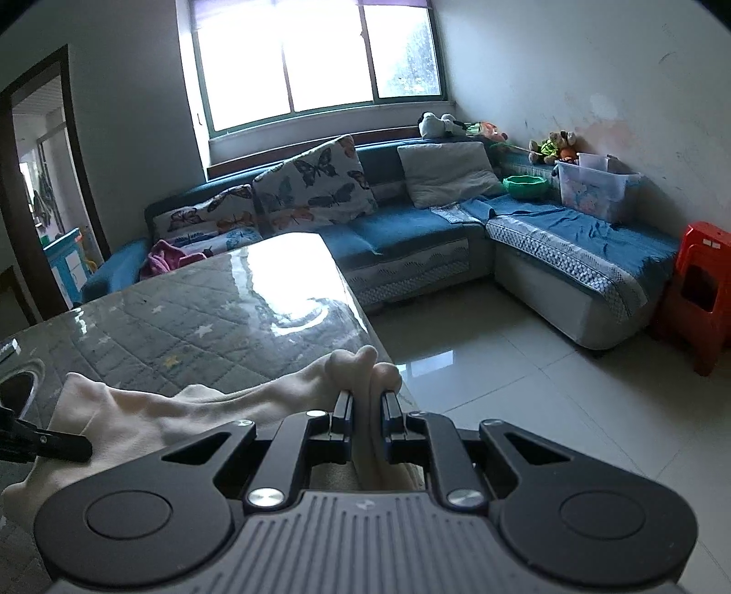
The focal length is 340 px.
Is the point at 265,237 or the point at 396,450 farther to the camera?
the point at 265,237

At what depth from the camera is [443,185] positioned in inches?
75.74

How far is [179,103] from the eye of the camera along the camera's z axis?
5.015 ft

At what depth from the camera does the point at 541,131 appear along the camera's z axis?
179.9 centimetres

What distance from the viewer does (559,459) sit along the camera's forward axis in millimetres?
68

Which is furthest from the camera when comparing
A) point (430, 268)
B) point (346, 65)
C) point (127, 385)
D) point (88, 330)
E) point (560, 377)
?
point (346, 65)

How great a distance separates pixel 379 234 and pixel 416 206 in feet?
1.507

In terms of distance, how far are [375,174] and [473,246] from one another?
0.811m

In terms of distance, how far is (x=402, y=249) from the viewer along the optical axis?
58.36 inches

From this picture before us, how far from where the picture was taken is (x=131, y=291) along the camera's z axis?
546 mm

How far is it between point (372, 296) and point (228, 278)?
1.062 m

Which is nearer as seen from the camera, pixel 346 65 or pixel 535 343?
pixel 535 343

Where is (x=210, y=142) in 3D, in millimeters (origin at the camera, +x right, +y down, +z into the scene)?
(-1233, -1363, 2213)

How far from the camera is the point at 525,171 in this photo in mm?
1855

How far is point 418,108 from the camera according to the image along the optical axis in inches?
100.55

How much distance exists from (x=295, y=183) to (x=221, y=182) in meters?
0.463

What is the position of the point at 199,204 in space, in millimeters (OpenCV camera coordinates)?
(-957, -633, 1695)
